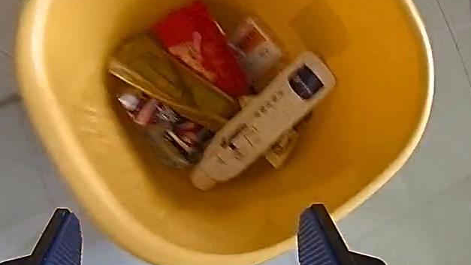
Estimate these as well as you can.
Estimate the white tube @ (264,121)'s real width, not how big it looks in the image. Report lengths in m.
0.04 m.
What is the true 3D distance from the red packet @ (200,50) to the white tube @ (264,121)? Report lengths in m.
0.09 m.
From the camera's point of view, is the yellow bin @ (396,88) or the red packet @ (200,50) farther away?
The red packet.
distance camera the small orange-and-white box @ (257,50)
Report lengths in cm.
44 cm.
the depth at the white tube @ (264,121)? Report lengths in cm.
41 cm.
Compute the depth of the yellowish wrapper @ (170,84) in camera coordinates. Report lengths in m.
0.42 m.
